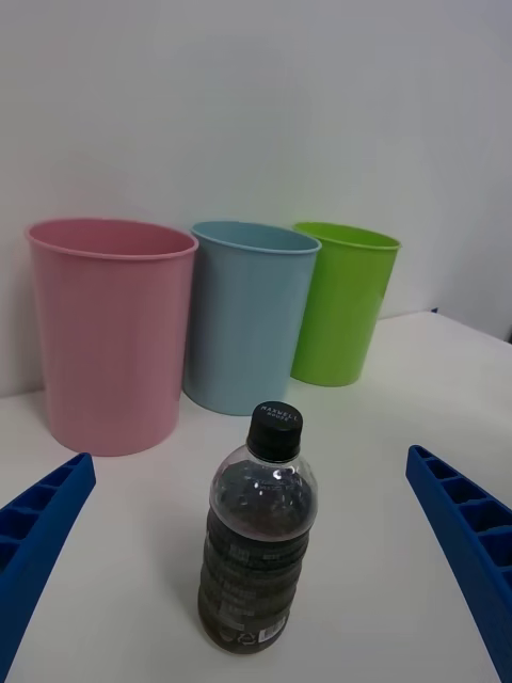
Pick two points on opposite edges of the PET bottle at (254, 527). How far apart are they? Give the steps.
Real size ≈ 6.6 cm
Opposite edges: (206, 522), (309, 534)
Size in the image = sqrt((309 - 206)^2 + (534 - 522)^2) = 104 px
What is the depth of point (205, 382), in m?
0.544
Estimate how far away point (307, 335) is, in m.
0.622
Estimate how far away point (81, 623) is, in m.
0.296
